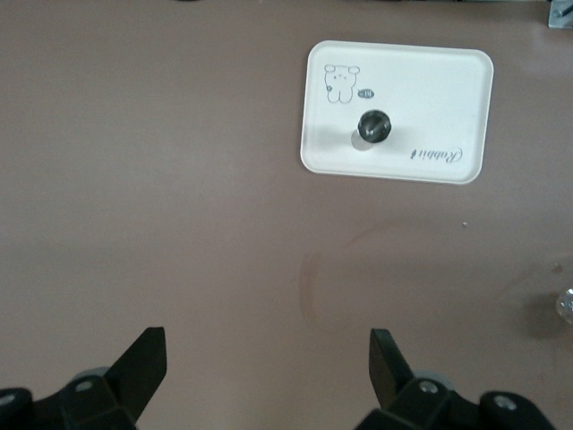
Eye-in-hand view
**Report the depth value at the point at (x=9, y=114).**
24.6 in

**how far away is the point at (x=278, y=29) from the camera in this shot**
23.2 in

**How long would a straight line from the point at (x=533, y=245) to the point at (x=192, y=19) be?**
28.0 in

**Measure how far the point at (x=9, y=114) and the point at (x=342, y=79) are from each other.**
23.7 in

